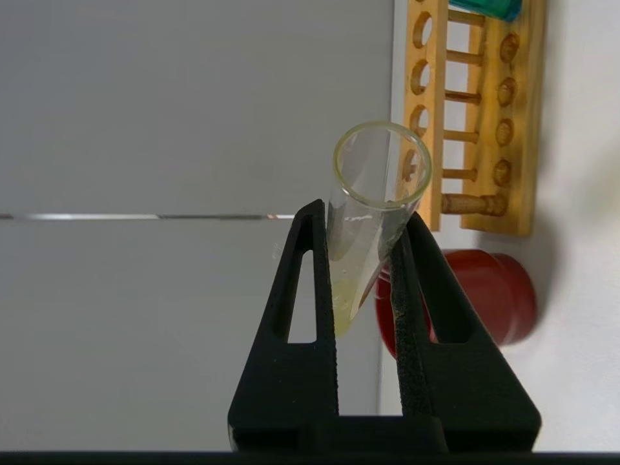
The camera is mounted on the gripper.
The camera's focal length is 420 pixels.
- Less than 200 mm from the camera: is that where the point at [504, 230] is?
- No.
- More than 1100 mm between the camera and the point at [199, 404]?
- No.
- Roughly how much farther back than the point at [61, 224] is the point at [365, 364]? In millimetres, please.
- 116 mm.
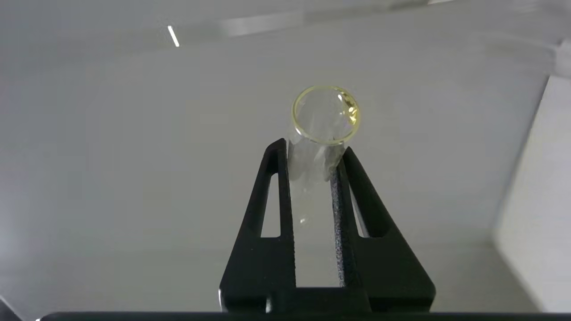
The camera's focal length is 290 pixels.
- Less than 800 mm from the camera: is that where the point at [26, 47] is?
- Yes.
- More than 100 mm between the camera and the point at [408, 60]?
- Yes.
- Roughly how much farther back than the point at [472, 72] is the point at [192, 126]? In millimetres, please.
- 69 mm.
